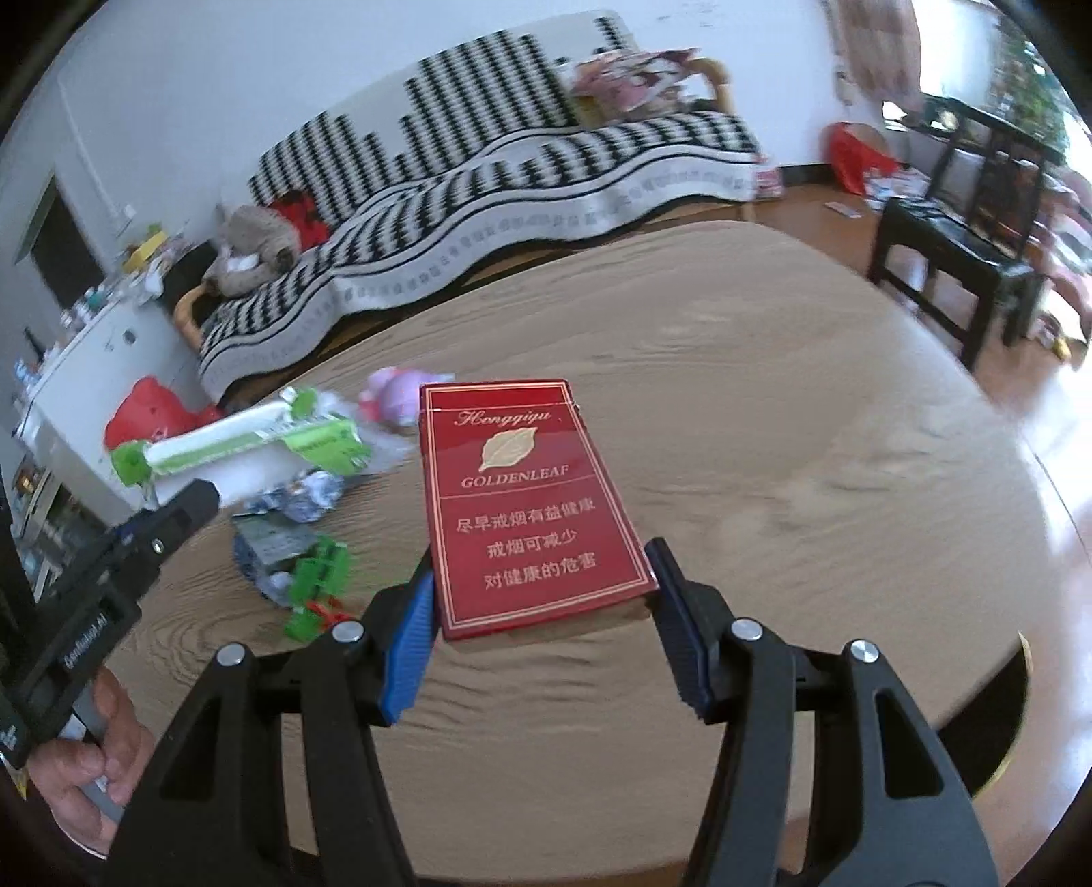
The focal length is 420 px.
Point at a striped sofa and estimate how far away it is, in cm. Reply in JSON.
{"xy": [478, 185], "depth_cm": 80.0}
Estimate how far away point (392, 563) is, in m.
0.261
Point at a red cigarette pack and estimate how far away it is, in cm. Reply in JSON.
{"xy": [523, 505], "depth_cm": 11.3}
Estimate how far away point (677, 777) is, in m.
0.135
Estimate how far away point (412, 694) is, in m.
0.076
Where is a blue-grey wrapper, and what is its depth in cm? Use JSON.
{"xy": [274, 540], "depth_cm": 27.3}
